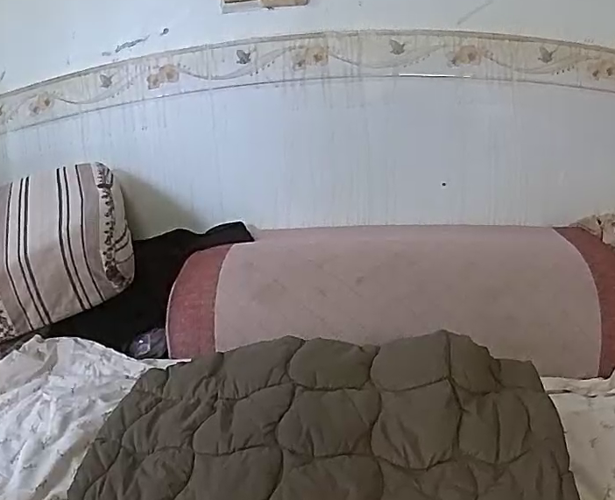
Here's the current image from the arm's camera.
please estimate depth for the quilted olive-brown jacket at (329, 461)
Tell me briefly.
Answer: 495 mm or so.
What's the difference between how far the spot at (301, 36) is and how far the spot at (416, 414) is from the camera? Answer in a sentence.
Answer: The gap is 494 mm.
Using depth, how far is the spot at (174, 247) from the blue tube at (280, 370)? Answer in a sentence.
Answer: The camera can't see the blue tube from here.
